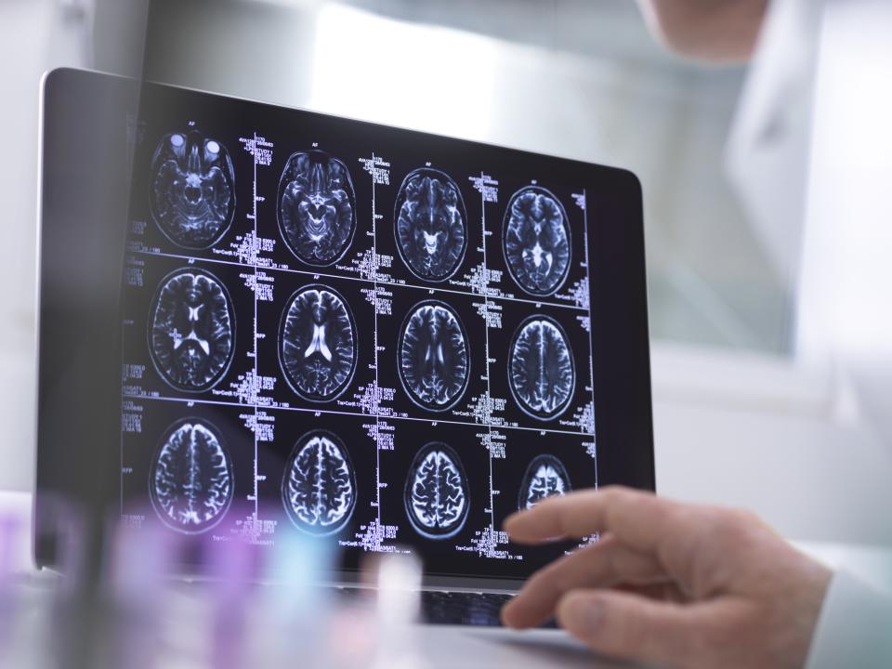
Figure out the length of the laptop.

It's about 13.2 inches long.

